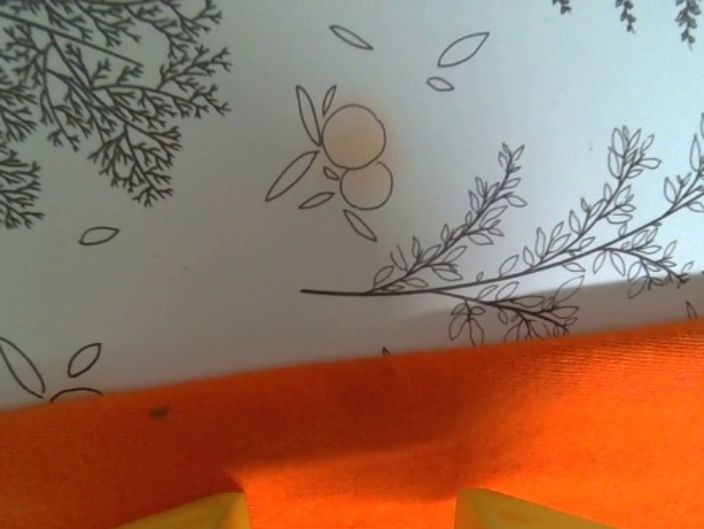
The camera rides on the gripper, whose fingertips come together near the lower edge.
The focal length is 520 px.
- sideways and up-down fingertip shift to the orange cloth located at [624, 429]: right 55 millimetres, up 6 millimetres
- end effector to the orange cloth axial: 16 millimetres
